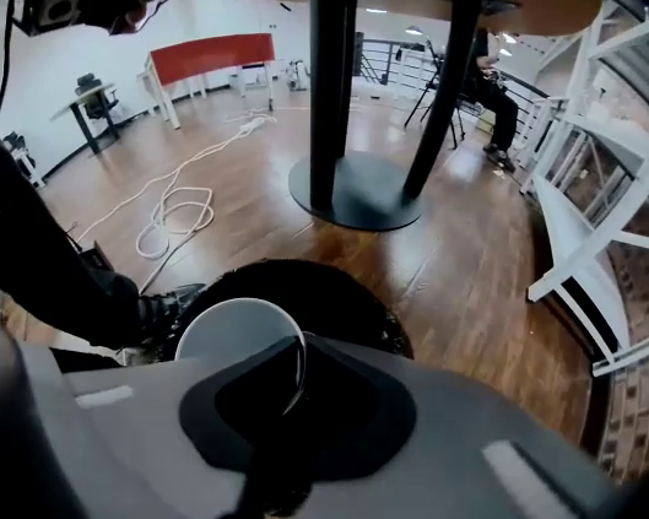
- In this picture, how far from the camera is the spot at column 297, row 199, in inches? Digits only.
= 23.5
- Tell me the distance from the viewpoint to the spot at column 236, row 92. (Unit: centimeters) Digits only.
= 201.4
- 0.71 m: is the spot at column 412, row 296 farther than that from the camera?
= no
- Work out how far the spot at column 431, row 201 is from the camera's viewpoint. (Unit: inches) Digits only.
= 26.1
